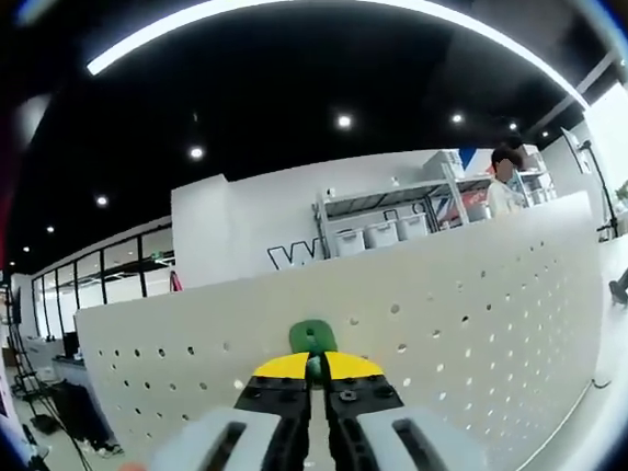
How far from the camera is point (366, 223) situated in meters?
2.713

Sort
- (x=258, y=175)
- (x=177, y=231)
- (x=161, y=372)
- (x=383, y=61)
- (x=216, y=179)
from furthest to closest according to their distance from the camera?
(x=258, y=175)
(x=216, y=179)
(x=177, y=231)
(x=383, y=61)
(x=161, y=372)

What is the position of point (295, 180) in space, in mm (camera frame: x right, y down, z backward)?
(-226, -674, -2768)

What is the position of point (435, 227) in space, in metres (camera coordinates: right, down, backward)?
(1.549, -0.116, -2.670)

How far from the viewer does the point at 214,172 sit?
9.027 feet

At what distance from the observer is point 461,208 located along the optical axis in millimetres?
2069

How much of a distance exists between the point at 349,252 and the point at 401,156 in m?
1.816

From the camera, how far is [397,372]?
12.0 centimetres

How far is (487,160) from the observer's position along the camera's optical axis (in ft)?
10.082

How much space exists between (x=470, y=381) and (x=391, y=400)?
118 millimetres

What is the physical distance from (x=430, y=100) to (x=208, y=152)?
2869mm

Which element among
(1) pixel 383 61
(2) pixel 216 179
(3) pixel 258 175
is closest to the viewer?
(1) pixel 383 61

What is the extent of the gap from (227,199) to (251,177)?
16.38 inches

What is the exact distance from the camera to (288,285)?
129mm

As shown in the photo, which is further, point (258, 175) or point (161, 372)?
point (258, 175)

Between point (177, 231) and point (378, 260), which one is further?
point (177, 231)

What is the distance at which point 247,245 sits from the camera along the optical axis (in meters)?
2.531

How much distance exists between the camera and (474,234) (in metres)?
0.140

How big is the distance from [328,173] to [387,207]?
2.772ft

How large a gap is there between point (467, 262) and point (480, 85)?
11.342 feet

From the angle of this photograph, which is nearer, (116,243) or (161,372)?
(161,372)

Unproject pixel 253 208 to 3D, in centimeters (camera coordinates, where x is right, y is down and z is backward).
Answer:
(-70.5, -31.7, -264.6)

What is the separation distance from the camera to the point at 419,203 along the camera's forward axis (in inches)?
110.21
